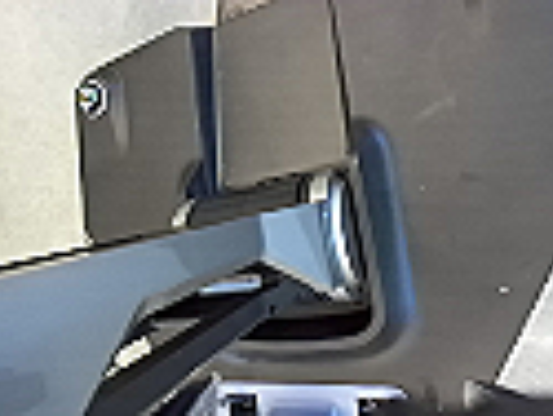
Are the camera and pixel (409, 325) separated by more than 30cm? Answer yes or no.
yes

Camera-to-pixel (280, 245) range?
27.2cm

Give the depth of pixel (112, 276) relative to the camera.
15.8cm

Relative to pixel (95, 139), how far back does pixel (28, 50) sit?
43.6cm

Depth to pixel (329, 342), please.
37.7cm

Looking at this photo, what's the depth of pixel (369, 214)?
36.8cm

